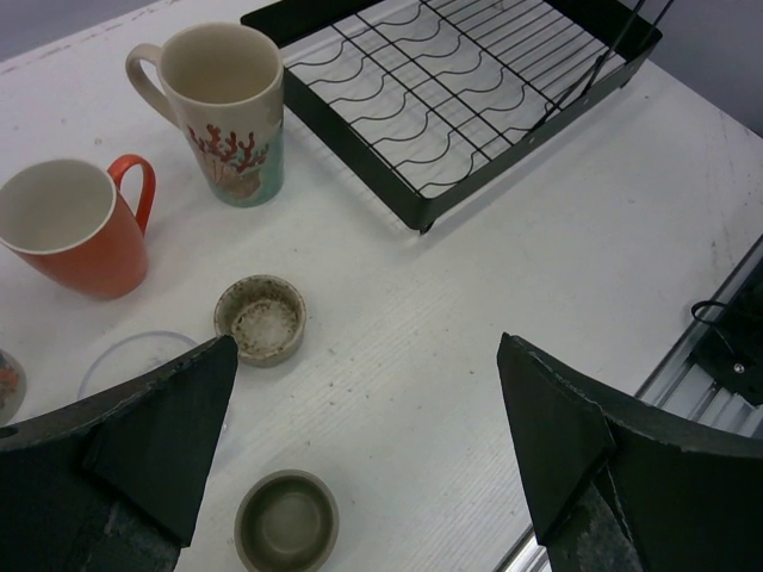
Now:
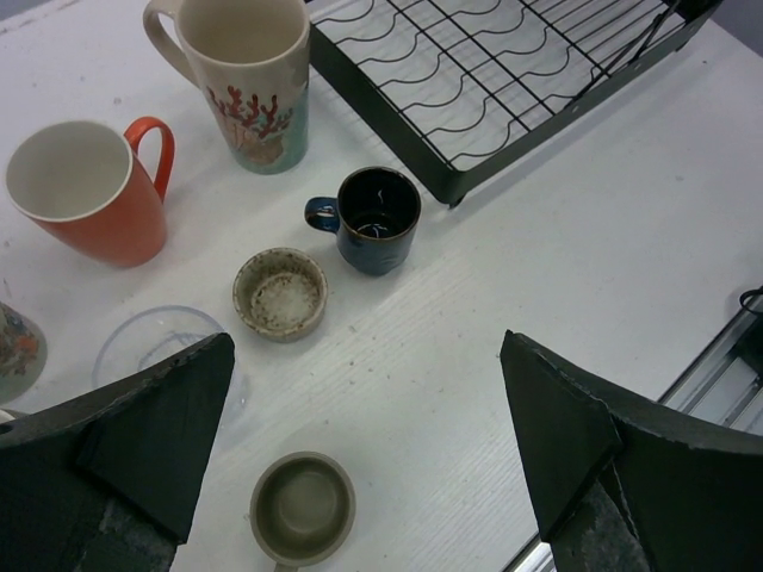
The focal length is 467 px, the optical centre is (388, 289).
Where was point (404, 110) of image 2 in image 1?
[374, 144]
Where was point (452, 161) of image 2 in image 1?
[420, 190]
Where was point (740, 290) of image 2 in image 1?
[692, 302]
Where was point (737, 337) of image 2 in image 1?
[693, 346]
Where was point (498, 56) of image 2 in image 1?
[460, 94]
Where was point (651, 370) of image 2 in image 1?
[616, 379]
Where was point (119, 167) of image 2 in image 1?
[103, 202]
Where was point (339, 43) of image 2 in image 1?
[311, 84]
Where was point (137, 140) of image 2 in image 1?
[120, 176]
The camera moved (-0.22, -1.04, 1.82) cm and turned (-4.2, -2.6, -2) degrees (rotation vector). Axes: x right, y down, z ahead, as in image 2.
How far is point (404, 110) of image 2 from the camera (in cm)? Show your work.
In image 1: (374, 144)
Lens distortion: small
Corrected for the turn = (374, 144) rotated by (4.2, 2.6, 2) degrees = (401, 105)
Shift in y = 105 - 110 = -5 px, too small to triangulate
Depth by eye: about 45.0 cm
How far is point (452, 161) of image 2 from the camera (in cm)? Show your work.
In image 1: (420, 190)
Lens distortion: small
Corrected for the turn = (420, 190) rotated by (4.2, 2.6, 2) degrees = (446, 155)
Shift in x = 446 - 452 = -6 px, too small to triangulate
Depth by eye: about 43.9 cm
